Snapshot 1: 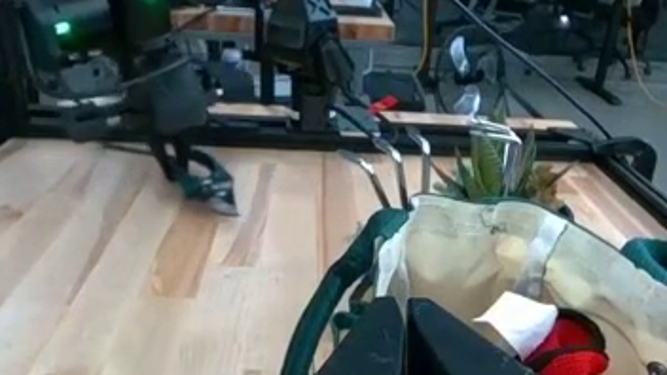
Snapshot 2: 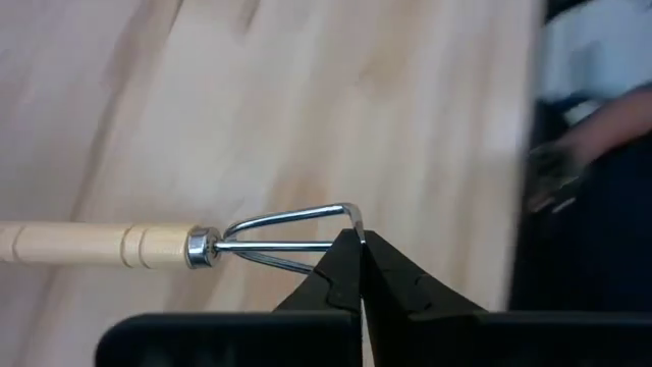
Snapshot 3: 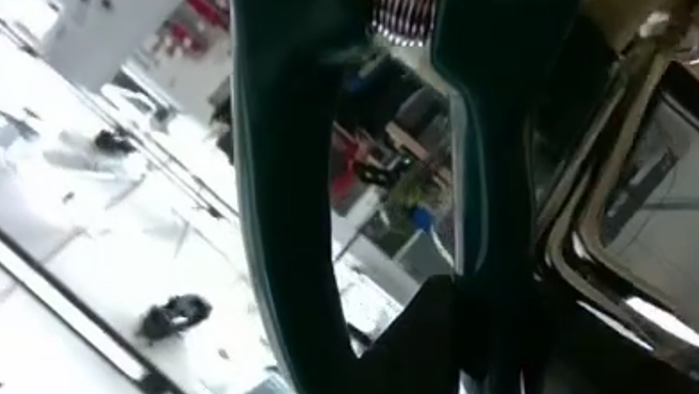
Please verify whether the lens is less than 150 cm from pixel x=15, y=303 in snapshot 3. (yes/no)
No.
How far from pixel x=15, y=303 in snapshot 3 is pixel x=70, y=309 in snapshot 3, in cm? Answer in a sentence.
distance from pixel x=70, y=309 in snapshot 3 to pixel x=15, y=303 in snapshot 3 is roughly 25.5 cm
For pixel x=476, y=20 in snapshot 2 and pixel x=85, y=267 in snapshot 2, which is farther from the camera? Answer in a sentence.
Of pixel x=476, y=20 in snapshot 2 and pixel x=85, y=267 in snapshot 2, the camera is farther from pixel x=476, y=20 in snapshot 2.
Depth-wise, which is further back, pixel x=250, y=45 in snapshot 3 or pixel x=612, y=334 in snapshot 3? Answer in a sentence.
When pixel x=250, y=45 in snapshot 3 and pixel x=612, y=334 in snapshot 3 are compared by camera distance, the farther is pixel x=250, y=45 in snapshot 3.
